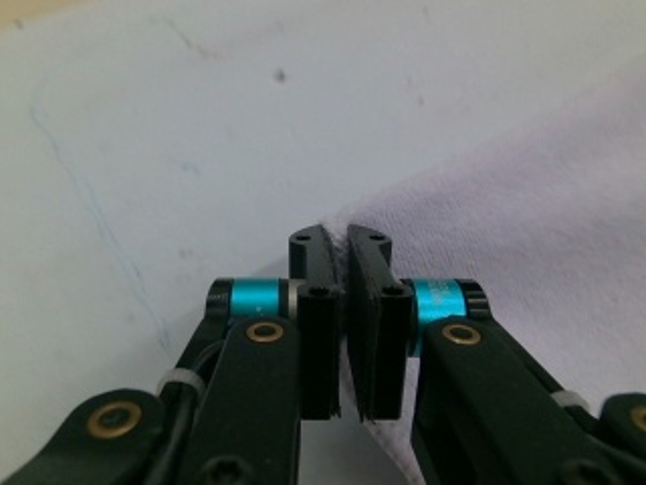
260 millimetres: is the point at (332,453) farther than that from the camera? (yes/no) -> No.
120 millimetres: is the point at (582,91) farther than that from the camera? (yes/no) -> Yes.
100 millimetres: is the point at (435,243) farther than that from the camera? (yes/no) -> Yes.
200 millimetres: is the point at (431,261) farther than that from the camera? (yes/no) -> No.
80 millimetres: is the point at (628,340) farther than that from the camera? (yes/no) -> Yes.
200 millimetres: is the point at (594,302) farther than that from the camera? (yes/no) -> No.
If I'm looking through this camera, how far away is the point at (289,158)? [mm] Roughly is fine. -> The z-distance from the camera to the point at (289,158) is 163 millimetres.
